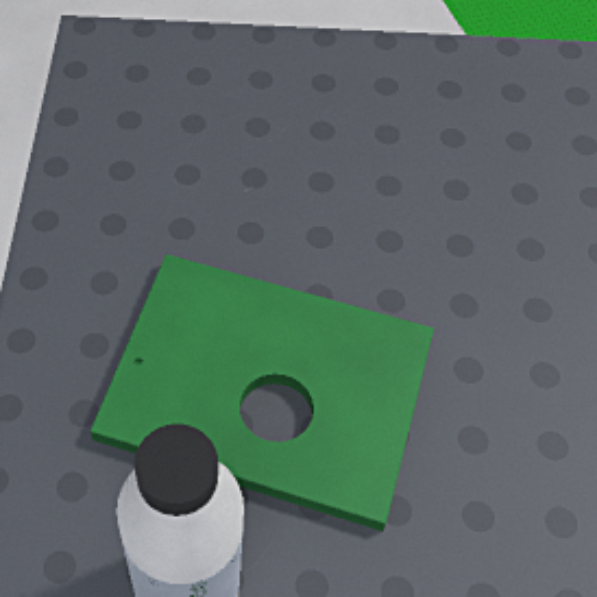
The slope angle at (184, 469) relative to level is 0°.
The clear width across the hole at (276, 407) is 0.039 metres.
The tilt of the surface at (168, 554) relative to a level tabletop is 69°.
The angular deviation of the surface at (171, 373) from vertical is 90°.
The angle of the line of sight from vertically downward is 31°.
